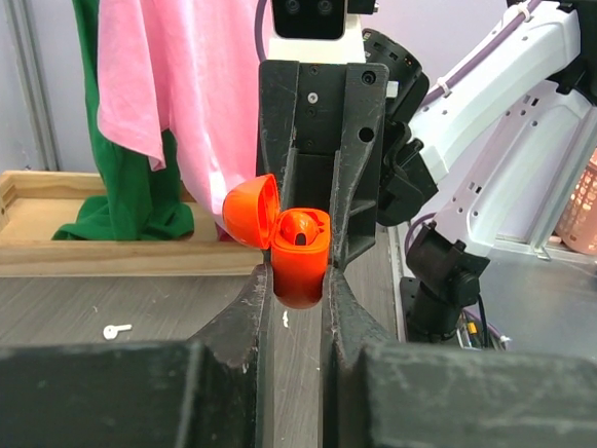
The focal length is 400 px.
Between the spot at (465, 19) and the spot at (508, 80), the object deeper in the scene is the spot at (465, 19).
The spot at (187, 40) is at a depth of 16 inches.
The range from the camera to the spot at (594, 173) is 29 inches.
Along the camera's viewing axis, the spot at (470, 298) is 19 inches out.
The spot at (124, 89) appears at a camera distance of 16 inches.
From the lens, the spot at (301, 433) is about 16 inches away.
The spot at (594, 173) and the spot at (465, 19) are 15 inches apart.
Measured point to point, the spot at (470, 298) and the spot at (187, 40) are 17 inches apart.
